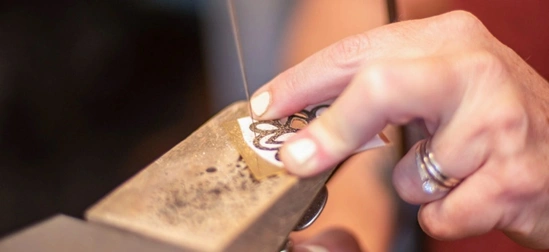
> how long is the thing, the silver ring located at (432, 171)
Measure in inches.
0.7
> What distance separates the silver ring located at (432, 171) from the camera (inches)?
10.6
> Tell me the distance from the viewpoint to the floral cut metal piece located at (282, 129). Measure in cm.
27.9
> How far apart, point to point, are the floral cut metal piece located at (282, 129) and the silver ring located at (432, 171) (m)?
0.056
